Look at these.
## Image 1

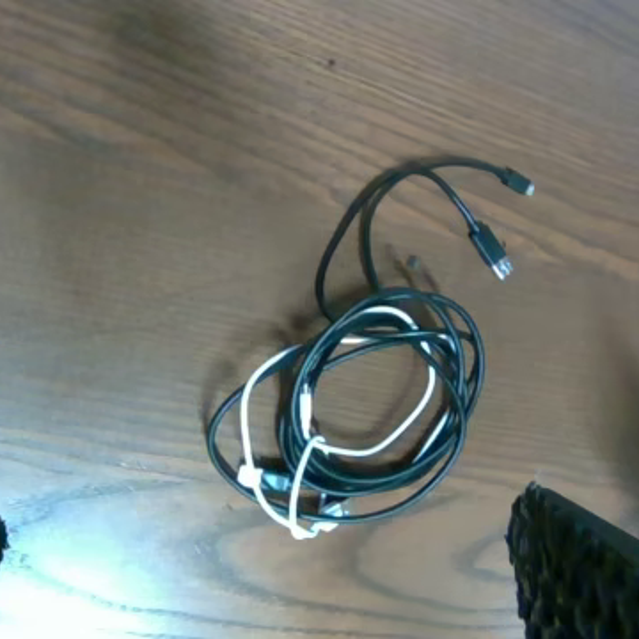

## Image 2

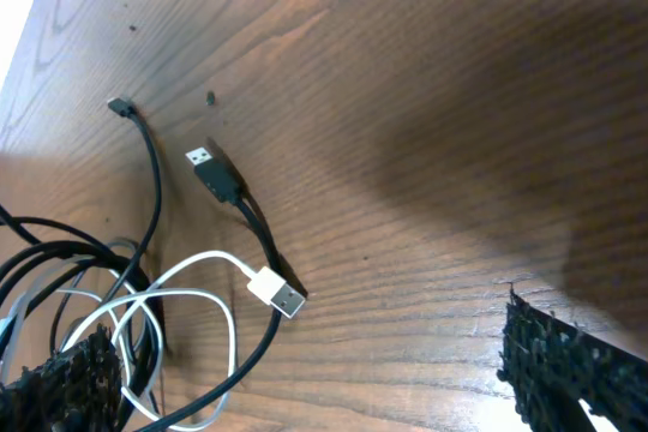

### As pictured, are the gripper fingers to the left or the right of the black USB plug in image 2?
Right

